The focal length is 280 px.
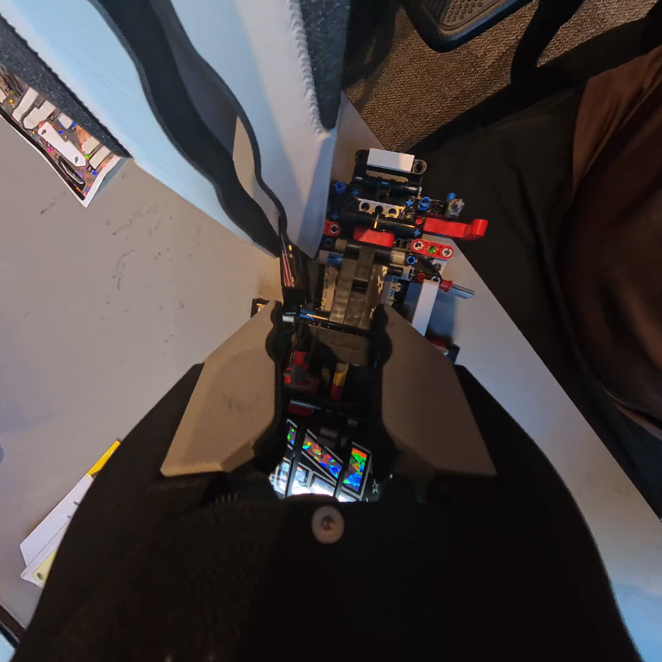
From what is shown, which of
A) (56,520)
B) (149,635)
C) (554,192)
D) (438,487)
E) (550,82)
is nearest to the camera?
(149,635)

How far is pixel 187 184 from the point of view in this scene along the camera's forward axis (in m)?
0.094

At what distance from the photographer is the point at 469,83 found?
72.5 centimetres

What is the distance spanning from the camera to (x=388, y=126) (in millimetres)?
768

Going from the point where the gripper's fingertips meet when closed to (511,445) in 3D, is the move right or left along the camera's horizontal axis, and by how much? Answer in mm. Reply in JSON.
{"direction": "right", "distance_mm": 44}

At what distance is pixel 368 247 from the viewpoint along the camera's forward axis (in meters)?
0.142

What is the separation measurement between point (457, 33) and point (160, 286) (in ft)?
0.817

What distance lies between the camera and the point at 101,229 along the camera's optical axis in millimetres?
207

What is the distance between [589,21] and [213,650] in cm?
120.6

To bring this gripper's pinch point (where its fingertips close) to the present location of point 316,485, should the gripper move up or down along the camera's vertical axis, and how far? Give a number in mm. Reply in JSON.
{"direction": "down", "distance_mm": 94}

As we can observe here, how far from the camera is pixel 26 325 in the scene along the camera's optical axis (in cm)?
23.2

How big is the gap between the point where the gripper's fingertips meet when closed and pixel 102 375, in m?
0.213

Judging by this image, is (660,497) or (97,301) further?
(660,497)

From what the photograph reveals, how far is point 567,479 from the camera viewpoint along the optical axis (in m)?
0.195

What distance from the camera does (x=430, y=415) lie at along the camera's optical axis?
7.5 centimetres

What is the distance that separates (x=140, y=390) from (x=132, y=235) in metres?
0.123

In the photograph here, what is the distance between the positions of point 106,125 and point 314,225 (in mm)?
66

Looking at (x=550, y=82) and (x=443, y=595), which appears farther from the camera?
(x=550, y=82)

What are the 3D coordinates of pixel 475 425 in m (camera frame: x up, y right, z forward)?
(-0.025, 0.037, 0.072)

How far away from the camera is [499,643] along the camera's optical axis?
38mm

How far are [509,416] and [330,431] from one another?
0.083 metres

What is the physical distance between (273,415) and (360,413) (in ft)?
0.239

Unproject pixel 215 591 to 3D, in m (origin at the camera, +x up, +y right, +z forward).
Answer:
(-0.040, -0.018, 0.042)

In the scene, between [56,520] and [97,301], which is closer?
[97,301]

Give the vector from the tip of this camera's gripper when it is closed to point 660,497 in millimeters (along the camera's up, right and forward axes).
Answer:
(-185, 338, 133)

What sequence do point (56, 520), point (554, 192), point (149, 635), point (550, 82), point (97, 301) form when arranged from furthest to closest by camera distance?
point (550, 82) → point (56, 520) → point (554, 192) → point (97, 301) → point (149, 635)

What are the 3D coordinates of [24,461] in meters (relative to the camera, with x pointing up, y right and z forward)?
(-0.122, -0.287, 0.260)
